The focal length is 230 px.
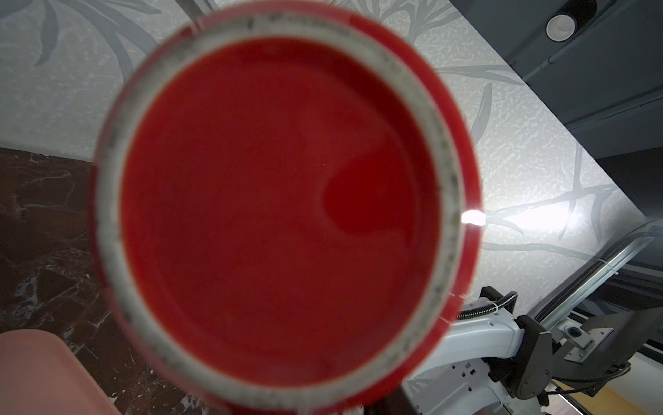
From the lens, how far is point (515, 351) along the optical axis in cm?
31.9

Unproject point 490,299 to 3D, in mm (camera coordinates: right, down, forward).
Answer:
(241, 130, 349)

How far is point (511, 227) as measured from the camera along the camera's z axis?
676mm

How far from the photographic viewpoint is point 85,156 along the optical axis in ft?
1.588

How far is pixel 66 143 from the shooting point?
0.459m

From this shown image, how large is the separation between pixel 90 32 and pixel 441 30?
0.808 m

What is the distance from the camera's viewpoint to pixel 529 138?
665mm

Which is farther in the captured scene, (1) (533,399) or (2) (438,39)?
(2) (438,39)

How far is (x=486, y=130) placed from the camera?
0.679m

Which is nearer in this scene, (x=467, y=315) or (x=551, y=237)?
(x=467, y=315)

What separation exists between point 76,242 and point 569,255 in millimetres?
1115

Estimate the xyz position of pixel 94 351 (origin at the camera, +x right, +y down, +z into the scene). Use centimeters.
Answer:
(-28.8, 16.4, 28.2)

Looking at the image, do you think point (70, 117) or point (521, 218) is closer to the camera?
point (70, 117)

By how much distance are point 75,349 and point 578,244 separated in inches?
42.46

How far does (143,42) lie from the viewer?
1.428 feet

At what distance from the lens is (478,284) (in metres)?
0.689

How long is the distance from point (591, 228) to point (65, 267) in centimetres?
115.2

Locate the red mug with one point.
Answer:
(280,201)
